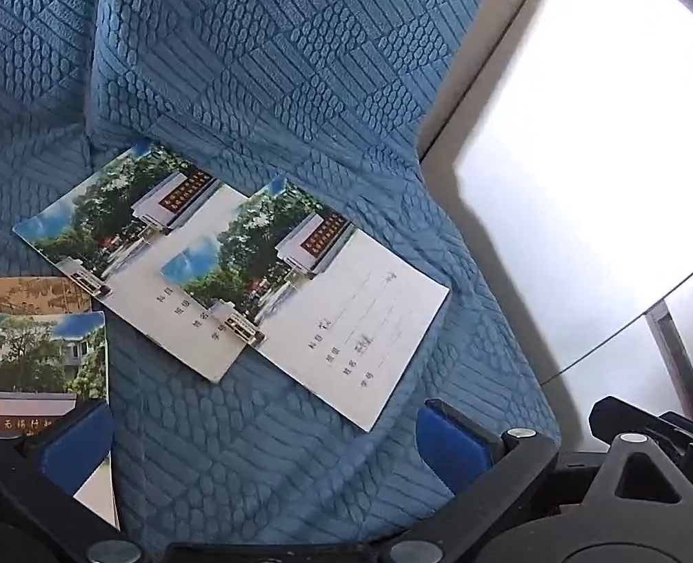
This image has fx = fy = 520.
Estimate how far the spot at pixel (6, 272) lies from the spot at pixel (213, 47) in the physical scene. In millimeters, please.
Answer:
I'd say 271 millimeters.
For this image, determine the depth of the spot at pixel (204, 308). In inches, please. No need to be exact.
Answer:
Roughly 15 inches from the viewpoint.
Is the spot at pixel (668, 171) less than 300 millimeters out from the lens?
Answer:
No.
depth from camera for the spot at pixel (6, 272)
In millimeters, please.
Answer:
The depth is 326 millimeters.
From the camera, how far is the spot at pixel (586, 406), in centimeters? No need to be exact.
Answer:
52 centimeters from the camera.
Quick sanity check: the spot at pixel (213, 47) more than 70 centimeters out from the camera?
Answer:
No.
